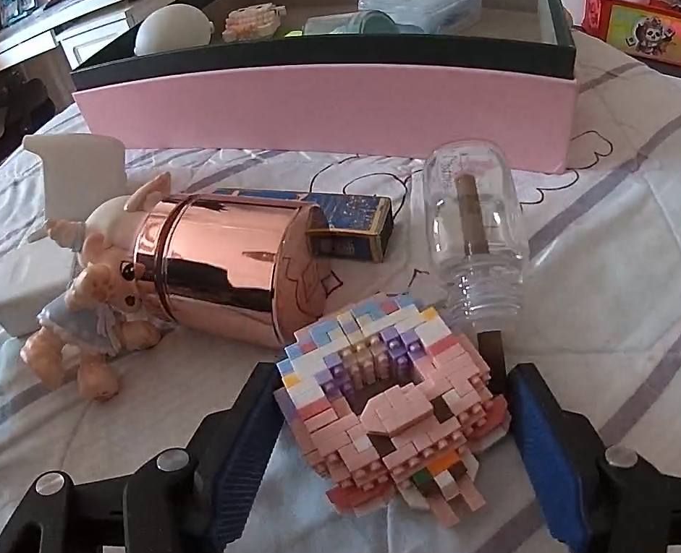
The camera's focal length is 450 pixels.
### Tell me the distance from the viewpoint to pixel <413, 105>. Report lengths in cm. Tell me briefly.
Around 17.4 centimeters.

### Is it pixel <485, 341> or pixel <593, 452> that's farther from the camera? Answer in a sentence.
That's pixel <485, 341>.

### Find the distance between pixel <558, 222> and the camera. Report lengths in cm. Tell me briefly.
Somewhere near 15.4 centimeters.

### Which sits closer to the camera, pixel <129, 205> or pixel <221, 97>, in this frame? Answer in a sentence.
Pixel <129, 205> is in front.

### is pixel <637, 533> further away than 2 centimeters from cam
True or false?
true

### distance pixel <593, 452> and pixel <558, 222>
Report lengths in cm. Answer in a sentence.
The distance is about 10.6 centimeters.

